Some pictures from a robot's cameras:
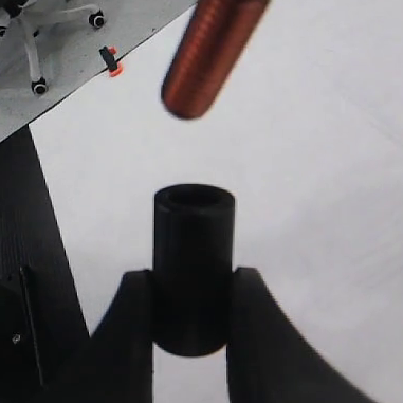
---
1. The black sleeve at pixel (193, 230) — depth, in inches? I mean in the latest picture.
4
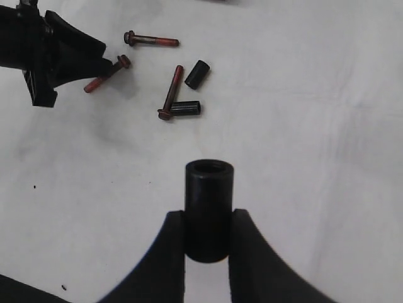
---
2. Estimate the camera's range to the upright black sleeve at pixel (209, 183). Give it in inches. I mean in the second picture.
4
